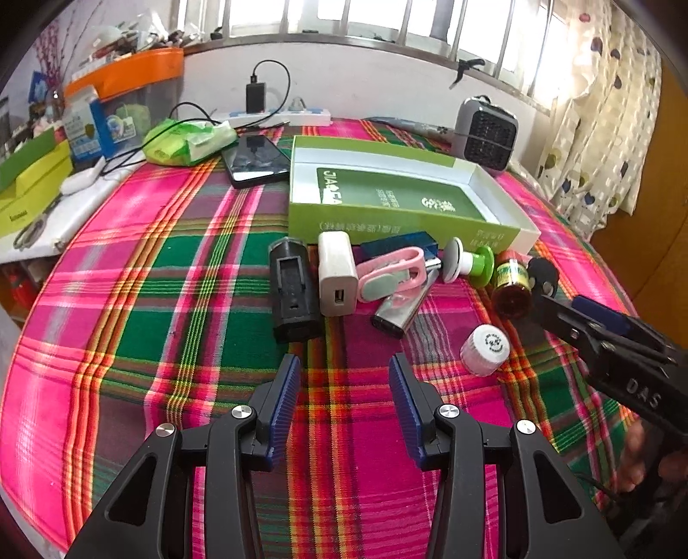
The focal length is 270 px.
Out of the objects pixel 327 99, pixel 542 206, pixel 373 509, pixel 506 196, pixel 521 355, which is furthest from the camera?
pixel 327 99

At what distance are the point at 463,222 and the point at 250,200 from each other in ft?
0.630

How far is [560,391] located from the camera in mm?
132

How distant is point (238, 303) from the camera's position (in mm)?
154

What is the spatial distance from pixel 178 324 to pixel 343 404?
0.108m

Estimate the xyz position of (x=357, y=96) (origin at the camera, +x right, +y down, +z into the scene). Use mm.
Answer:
(35, -468, 508)

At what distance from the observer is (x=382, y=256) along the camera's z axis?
0.167 m

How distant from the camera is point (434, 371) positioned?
140 mm

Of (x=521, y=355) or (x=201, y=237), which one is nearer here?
(x=521, y=355)

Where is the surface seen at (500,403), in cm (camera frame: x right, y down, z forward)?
(9.3, 6.6, 12.7)

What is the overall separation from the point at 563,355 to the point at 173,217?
1.191ft

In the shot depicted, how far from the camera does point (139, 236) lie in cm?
18.5

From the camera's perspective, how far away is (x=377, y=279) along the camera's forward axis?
0.151 m

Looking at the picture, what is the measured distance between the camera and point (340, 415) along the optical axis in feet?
0.387

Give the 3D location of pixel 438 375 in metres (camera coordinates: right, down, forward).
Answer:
(0.054, 0.047, 0.138)

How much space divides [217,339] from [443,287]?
0.156 metres

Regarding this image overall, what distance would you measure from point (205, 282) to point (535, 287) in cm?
25.7

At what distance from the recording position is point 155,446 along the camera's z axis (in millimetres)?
53

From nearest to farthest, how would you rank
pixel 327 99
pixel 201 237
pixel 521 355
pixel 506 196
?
pixel 521 355 < pixel 201 237 < pixel 506 196 < pixel 327 99

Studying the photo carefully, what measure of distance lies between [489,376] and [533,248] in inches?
7.97

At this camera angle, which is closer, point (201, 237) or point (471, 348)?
point (471, 348)

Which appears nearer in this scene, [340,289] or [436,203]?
[340,289]

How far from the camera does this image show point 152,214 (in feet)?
0.682
